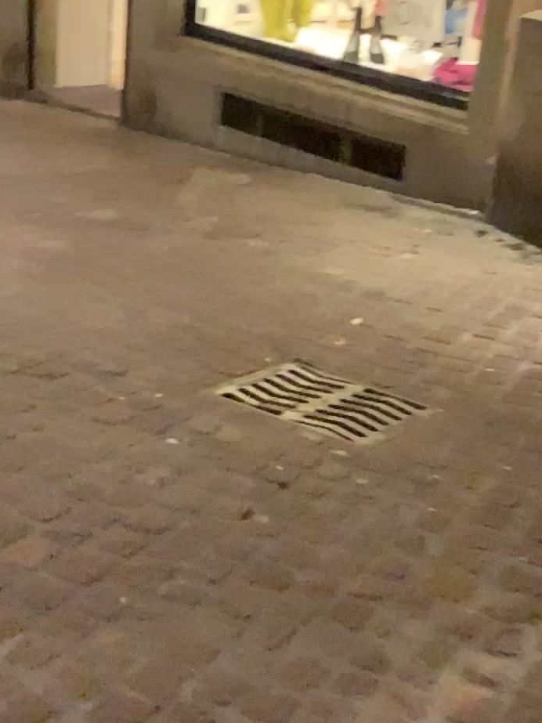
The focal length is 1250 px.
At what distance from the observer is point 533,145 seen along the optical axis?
4.92 m

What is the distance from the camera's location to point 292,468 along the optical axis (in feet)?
9.51

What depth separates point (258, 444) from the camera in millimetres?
3009

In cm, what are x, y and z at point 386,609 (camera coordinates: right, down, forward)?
(22, 47, 234)

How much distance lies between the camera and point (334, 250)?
183 inches

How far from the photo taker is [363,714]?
2023 millimetres

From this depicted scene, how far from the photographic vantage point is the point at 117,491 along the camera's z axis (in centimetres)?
273

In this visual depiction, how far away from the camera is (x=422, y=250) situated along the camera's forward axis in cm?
470

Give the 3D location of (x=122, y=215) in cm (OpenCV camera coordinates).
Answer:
(-57, -57, 494)

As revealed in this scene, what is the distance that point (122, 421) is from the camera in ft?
10.1

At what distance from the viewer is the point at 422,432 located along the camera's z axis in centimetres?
312
